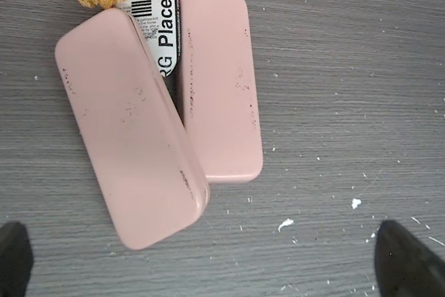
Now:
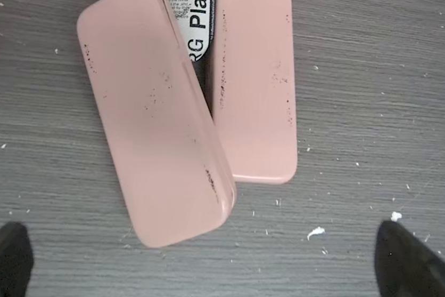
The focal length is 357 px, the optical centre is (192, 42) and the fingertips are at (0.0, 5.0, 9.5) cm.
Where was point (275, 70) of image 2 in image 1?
[238, 79]
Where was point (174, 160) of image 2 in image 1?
[151, 166]
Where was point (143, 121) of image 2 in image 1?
[121, 132]
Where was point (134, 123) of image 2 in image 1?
[113, 135]
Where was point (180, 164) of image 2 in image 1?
[157, 169]
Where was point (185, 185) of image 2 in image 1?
[162, 187]
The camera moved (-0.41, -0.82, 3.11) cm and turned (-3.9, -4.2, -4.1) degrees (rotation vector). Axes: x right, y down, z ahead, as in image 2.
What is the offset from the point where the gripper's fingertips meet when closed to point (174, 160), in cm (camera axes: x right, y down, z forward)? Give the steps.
Match in image 1: (151, 166)
Lens distortion: small, but non-square pixels can throw off triangulation
Depth ≈ 22.2 cm
Right of the camera ≈ -1.2 cm
Down from the camera ≈ 6.9 cm
From the fingertips = (right, down, depth) - fingertips = (-1.2, 6.9, 22.2) - (0.0, 5.0, 9.5) = (-1.2, 1.9, 12.7) cm
Is that point where the fingertips would close? no
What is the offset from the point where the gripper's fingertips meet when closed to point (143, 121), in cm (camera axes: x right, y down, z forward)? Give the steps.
Match in image 1: (121, 132)
Lens distortion: small
Without the rotation = (121, 132) rotated by (3.9, 4.2, 4.1) degrees = (143, 101)
Shift in y = 101 - 121 = -20 px
Pixels from centre = 101 - 42 = 59 px
Depth = (focal length · move down - pixels from centre · move ahead) / shift = (357 · (-0.82) - 59 · 3.11) / (-20) = (-292.74 - 183.49) / (-20) = -476.23 / (-20) = 23.8 cm
Right of the camera ≈ -3.3 cm
Down from the camera ≈ 4.9 cm
From the fingertips = (right, down, depth) - fingertips = (-3.3, 4.9, 23.8) - (0.0, 5.0, 9.5) = (-3.3, -0.1, 14.3) cm
Is that point where the fingertips would close? no
